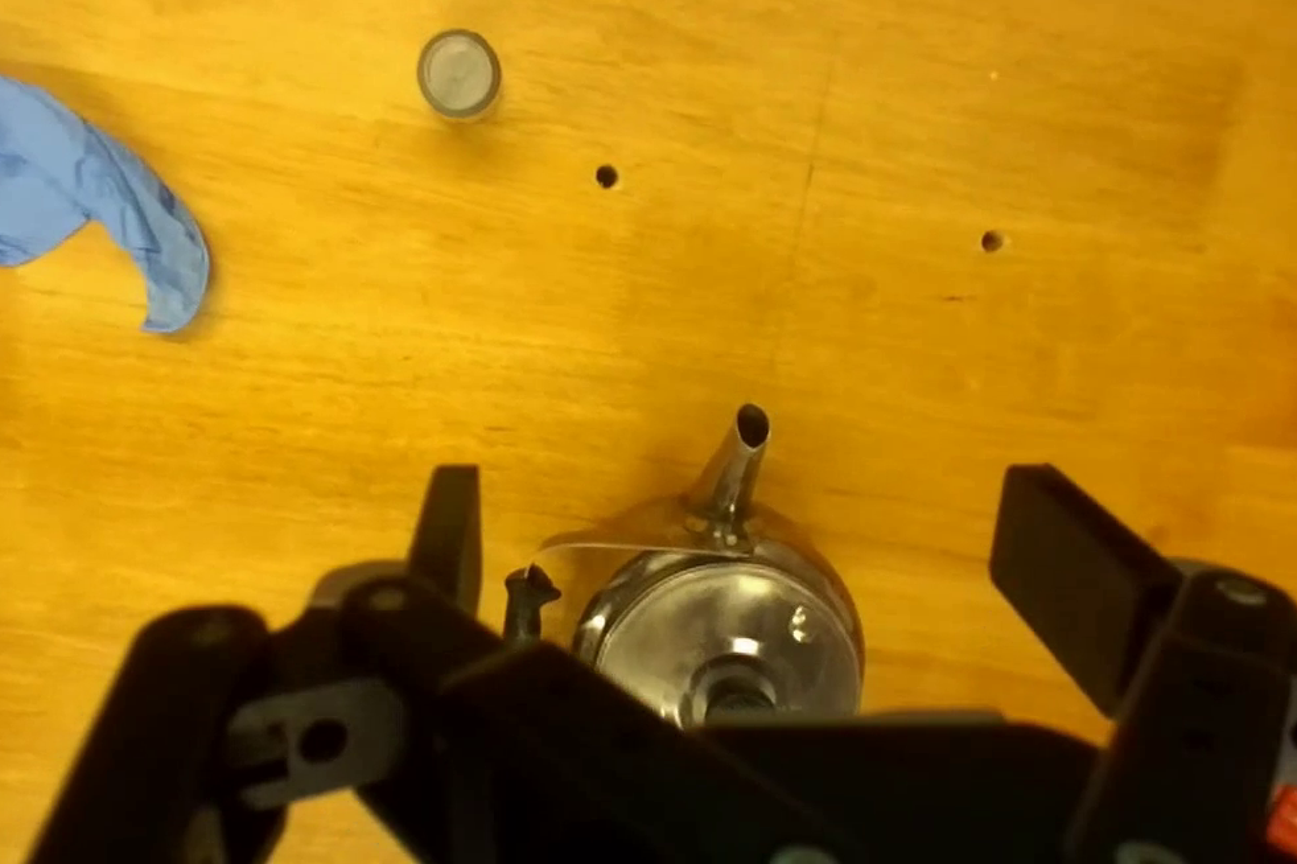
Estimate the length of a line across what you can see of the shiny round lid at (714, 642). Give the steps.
True size ≈ 9.5 cm
Opposite edges: (585, 649), (854, 635)
Apparent size = √((854 − 585)² + (649 − 635)²) = 269 px
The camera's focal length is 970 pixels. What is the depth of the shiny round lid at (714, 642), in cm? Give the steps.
Distance = focal length × true size / apparent size = 970 × 9.5 / 269 = 34.3 cm
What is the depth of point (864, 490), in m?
0.42
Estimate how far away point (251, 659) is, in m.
0.10
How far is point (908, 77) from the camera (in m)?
0.39
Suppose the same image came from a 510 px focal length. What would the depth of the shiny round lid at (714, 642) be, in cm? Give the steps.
Distance = focal length × true size / apparent size = 510 × 9.5 / 269 = 18.0 cm
